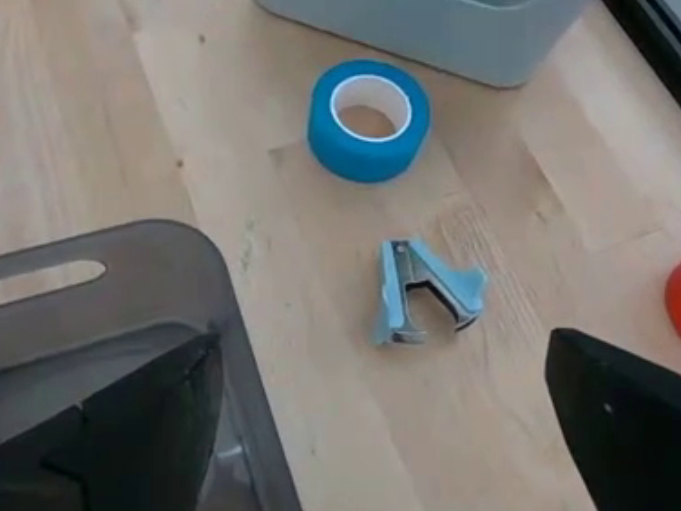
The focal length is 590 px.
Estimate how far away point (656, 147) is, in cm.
34.5
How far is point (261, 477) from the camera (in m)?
0.25
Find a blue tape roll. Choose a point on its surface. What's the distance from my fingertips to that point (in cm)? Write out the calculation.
Where the fingertips would meet: at (383, 354), depth ≈ 10.9 cm
Blue tape roll: at (366, 84), depth ≈ 31.2 cm
Ahead = object depth - fingertip depth = 31.2 - 10.9 = 20.3 cm
Right of the fingertips ≈ 1.1 cm
Down from the fingertips ≈ -11.0 cm
Total distance = sqrt(ahead^2 + right^2 + down^2) = sqrt(20.3^2 + 1.1^2 + (-11.0)^2) = 23.1 cm
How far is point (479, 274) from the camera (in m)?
0.27
